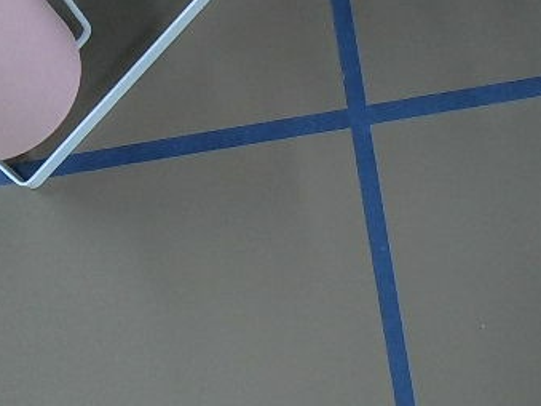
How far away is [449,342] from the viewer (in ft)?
1.204

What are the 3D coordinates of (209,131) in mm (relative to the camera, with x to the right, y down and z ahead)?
(-31, -36, 381)

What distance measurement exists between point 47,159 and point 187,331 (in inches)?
4.42

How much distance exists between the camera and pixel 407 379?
0.366 metres

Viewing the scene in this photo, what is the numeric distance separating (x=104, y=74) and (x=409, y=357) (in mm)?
210

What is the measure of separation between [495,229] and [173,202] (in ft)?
0.535

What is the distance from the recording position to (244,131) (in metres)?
0.380

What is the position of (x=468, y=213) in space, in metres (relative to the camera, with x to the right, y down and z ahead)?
(0.100, 0.005, 0.371)

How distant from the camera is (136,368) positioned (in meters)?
0.374

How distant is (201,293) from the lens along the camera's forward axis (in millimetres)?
375

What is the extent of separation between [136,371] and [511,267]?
0.644 ft

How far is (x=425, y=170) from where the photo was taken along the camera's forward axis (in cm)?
37.4

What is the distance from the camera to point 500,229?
37.0 cm

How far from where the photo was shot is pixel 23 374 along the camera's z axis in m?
0.377

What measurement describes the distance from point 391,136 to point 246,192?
0.079m

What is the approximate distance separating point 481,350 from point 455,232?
61 millimetres

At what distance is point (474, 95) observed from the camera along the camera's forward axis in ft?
1.231

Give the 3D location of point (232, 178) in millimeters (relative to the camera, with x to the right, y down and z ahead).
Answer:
(-19, -12, 378)
